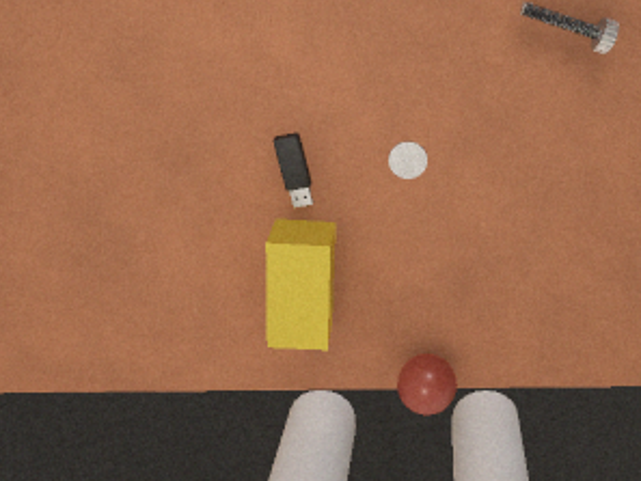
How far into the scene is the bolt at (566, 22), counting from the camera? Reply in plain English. About 0.358 m.
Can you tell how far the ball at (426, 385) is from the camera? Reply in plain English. Its depth is about 0.440 m.
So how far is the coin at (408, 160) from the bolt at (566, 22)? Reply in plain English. That's roughly 0.120 m.
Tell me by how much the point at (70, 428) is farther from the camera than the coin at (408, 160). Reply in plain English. Just about 1.075 m.
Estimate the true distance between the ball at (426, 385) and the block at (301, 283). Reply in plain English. About 0.105 m apart.
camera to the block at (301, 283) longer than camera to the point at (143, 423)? no
